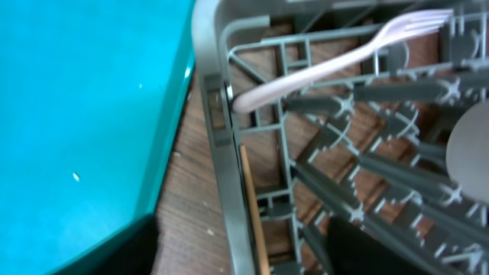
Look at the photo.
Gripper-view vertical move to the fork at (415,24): Up
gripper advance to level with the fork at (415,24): 5 in
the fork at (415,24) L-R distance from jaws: 5 in right
